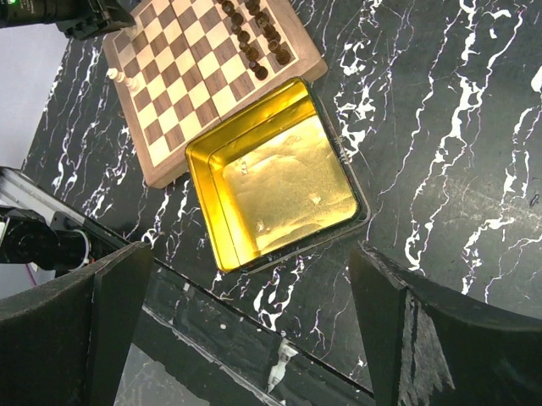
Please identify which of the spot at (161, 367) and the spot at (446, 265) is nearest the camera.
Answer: It looks like the spot at (446, 265) is nearer.
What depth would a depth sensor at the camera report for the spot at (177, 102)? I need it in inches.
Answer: Depth: 20.0in.
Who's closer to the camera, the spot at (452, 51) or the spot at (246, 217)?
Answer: The spot at (452, 51), I think.
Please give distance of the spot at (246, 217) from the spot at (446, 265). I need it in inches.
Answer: My estimate is 9.1in.
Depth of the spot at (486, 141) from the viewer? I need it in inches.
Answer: 13.9in, roughly.
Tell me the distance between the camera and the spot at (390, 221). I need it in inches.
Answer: Roughly 15.0in from the viewpoint.
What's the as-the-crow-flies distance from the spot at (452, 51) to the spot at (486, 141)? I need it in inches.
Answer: That's roughly 4.1in.
